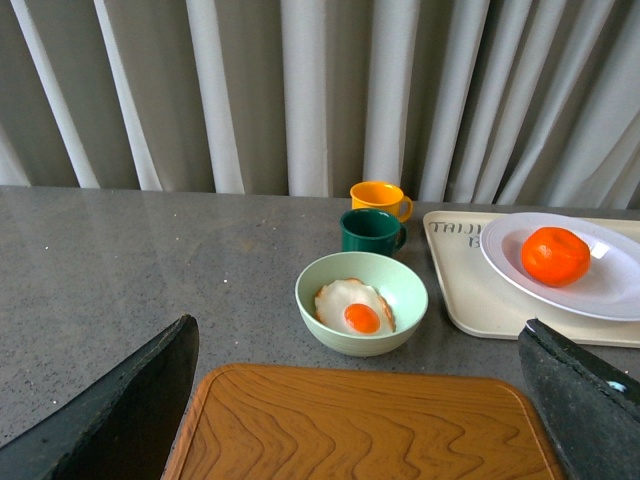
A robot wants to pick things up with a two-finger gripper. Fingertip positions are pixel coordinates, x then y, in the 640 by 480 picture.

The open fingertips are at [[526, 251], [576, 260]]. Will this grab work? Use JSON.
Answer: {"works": false, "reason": "finger_hits_object"}

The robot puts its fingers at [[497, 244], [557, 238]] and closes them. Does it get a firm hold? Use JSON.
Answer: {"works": false, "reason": "slips"}

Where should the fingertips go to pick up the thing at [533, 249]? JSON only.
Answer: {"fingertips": [[518, 244], [590, 278]]}

